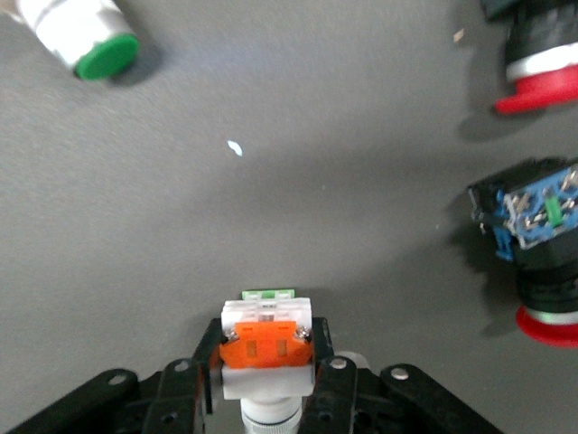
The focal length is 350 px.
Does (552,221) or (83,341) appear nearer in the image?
(552,221)

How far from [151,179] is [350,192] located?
0.283ft

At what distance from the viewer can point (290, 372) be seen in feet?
0.456

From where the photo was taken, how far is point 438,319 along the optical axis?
17.4 centimetres

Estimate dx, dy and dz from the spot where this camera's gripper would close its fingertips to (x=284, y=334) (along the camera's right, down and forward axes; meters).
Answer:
(0.008, -0.017, -0.027)

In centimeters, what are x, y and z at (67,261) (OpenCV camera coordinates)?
(-10.0, 1.8, 15.4)

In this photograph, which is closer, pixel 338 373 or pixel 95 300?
pixel 338 373

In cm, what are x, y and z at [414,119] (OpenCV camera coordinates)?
(5.3, -4.3, 15.0)

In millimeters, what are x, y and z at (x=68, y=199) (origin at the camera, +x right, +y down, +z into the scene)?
(-95, -9, 148)

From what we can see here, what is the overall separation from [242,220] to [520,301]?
0.133m

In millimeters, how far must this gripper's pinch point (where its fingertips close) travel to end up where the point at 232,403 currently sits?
39

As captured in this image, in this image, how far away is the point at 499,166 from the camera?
0.518 feet

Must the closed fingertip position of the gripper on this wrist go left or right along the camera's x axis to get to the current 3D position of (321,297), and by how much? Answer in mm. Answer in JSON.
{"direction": "right", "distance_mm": 24}

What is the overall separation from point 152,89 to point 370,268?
122 millimetres

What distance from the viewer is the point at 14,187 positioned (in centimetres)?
14.5

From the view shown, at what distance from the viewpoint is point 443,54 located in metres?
0.145

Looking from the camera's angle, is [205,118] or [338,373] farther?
[205,118]

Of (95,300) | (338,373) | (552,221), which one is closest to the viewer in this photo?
(338,373)

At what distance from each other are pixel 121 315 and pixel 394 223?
13.3 centimetres

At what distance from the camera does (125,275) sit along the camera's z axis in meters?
0.157

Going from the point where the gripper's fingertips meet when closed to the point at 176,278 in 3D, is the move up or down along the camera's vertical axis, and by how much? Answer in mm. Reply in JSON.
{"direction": "up", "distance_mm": 36}

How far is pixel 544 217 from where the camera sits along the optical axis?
13.4cm

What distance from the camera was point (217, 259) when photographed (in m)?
0.159

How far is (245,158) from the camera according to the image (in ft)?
0.489

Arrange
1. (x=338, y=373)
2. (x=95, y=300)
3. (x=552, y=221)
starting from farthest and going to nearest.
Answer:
(x=95, y=300), (x=552, y=221), (x=338, y=373)

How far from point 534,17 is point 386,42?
0.051m

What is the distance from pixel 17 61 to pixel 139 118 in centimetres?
4.9
